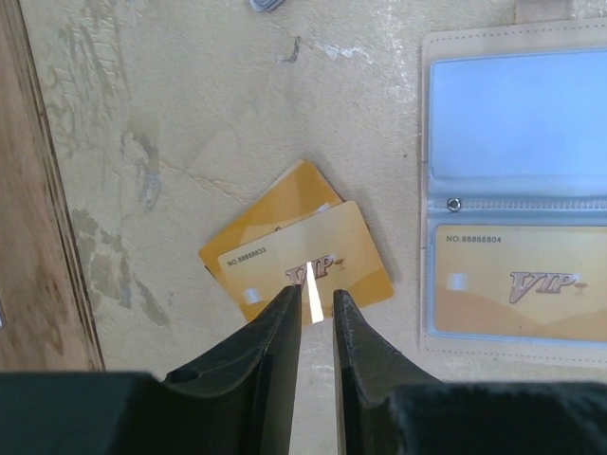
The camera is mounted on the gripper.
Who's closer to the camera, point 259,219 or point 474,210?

point 474,210

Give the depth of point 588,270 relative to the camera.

~173 mm

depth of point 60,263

~263 mm

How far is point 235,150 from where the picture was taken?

~227 mm

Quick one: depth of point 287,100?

~212 mm

